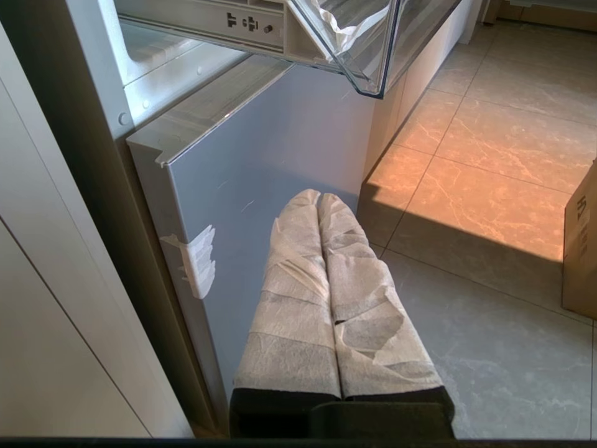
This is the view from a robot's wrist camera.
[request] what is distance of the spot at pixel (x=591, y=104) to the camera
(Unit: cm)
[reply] about 197.6 cm
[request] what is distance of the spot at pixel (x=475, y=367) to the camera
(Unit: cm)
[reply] about 104.5 cm
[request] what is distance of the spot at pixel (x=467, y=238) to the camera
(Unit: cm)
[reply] about 134.8 cm
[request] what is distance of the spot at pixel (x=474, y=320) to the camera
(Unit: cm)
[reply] about 113.7 cm
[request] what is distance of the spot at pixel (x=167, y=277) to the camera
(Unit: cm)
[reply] about 49.1 cm
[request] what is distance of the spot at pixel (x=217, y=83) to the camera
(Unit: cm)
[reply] about 44.0 cm
